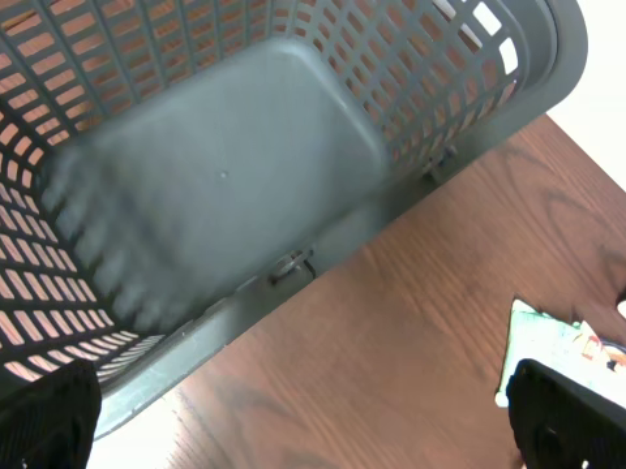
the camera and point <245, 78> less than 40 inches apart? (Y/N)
Y
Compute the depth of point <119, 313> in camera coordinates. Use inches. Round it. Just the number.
17
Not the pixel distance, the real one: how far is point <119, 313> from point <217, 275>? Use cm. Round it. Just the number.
11
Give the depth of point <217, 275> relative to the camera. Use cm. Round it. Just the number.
47
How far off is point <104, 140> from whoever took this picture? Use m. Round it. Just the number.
0.48
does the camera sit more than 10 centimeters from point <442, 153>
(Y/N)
Y
